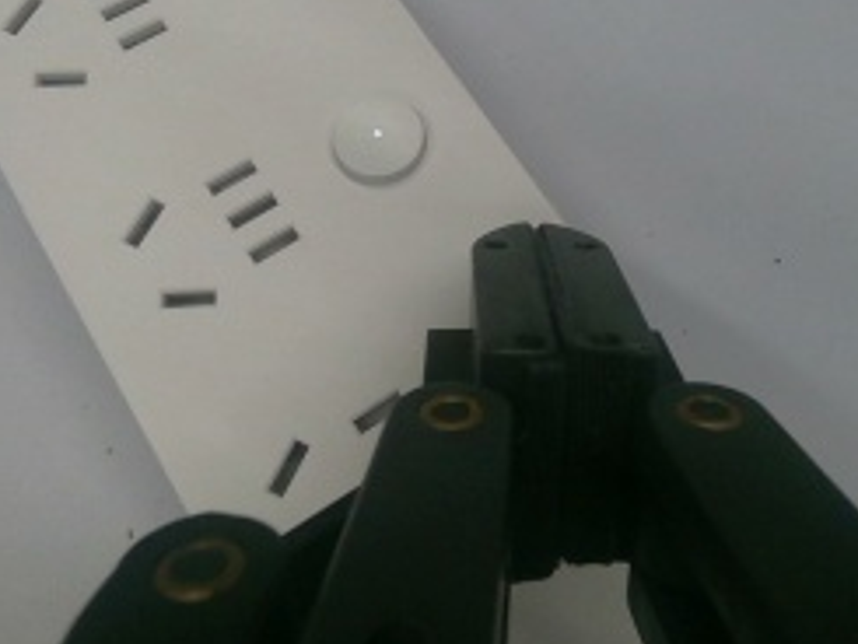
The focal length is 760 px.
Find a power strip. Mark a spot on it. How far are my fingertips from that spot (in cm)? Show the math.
Where the fingertips would meet: pixel (510, 285), depth ≈ 11.2 cm
Power strip: pixel (264, 169), depth ≈ 11.3 cm
Forward = object depth − fingertip depth = 11.3 − 11.2 = 0.1 cm
Right of the fingertips ≈ -3.7 cm
Down from the fingertips ≈ -1.7 cm
Total distance = √(forward² + right² + down²) = √(0.1² + (-3.7)² + (-1.7)²) = 4.1 cm
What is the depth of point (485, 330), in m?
0.08
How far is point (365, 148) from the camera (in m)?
0.11
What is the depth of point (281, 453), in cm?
10.1
